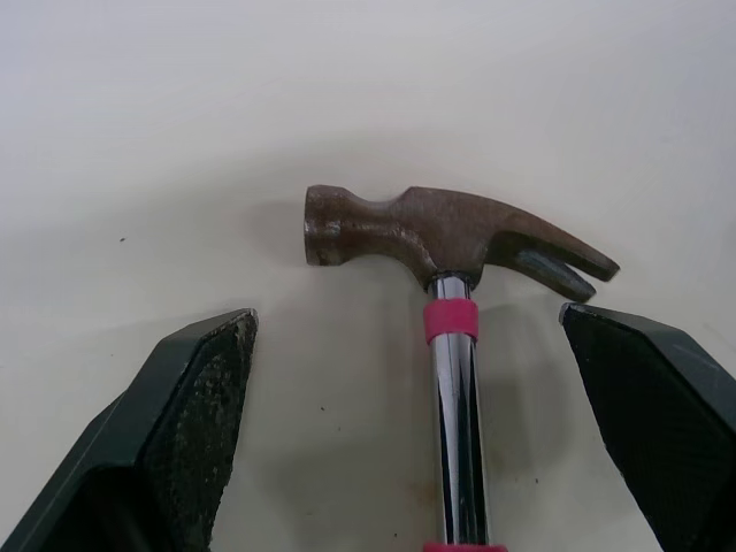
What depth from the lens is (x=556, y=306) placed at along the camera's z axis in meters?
0.116

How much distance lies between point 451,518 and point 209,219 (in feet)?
0.307

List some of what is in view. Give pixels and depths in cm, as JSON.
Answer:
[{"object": "hammer", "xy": [451, 323], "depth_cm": 10.1}]

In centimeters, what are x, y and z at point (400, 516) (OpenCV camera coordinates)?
(0.6, 4.7, 9.1)

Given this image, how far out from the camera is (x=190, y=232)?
0.394 ft

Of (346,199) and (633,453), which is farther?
(346,199)

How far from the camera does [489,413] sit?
0.101 meters

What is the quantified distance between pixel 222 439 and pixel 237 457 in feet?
0.059

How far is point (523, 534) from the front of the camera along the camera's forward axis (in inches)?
3.46

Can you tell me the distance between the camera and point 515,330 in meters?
0.111

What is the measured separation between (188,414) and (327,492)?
4.0cm

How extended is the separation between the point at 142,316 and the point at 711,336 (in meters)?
0.138

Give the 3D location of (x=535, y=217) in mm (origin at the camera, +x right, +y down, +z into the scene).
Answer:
(41, -16, 113)

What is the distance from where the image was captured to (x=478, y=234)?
0.108 metres

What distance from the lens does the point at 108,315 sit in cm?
10.7

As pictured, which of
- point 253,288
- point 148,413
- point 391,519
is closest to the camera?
point 148,413

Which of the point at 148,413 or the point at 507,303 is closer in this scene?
the point at 148,413

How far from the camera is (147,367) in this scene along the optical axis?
6.8cm
